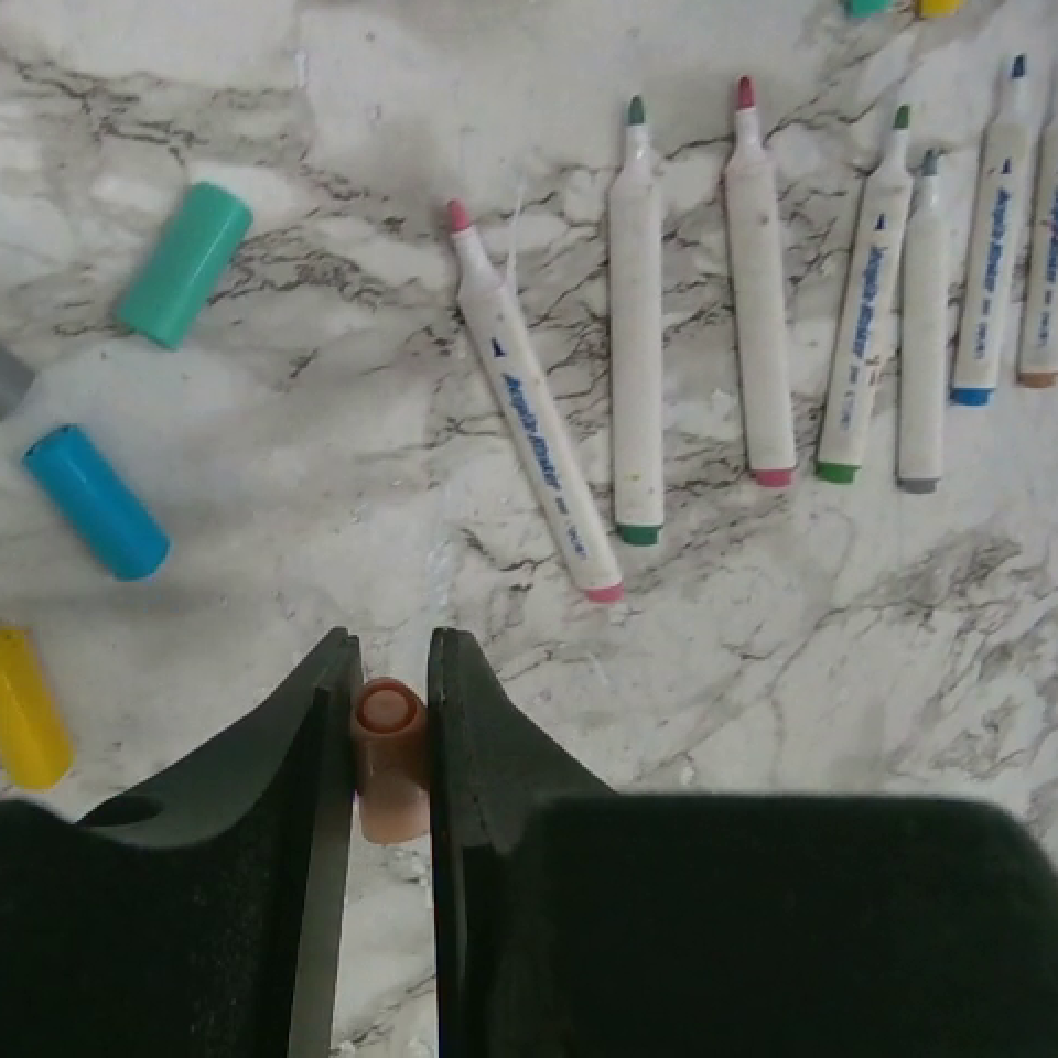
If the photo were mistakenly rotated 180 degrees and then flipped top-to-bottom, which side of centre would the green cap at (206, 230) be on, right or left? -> Right
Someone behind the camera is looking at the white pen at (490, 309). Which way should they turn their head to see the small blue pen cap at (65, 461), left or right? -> Left
